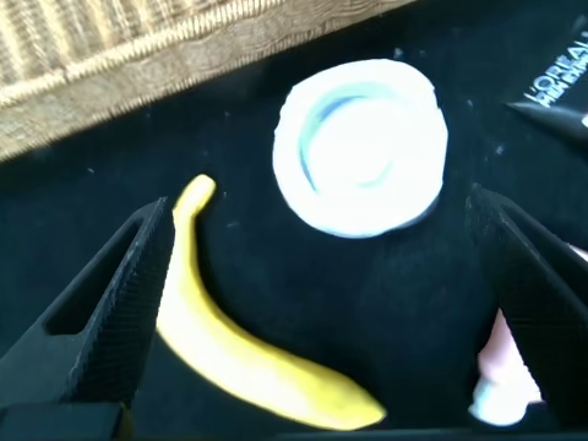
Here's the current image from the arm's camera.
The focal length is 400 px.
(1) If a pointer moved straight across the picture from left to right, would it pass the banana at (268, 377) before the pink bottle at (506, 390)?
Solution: Yes.
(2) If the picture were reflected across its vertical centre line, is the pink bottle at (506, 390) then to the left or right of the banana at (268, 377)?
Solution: Left.
